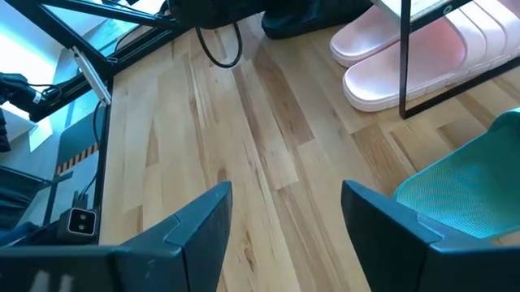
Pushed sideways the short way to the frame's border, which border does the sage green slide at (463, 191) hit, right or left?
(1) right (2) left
(1)
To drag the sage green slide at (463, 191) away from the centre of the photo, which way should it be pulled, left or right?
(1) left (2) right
(2)
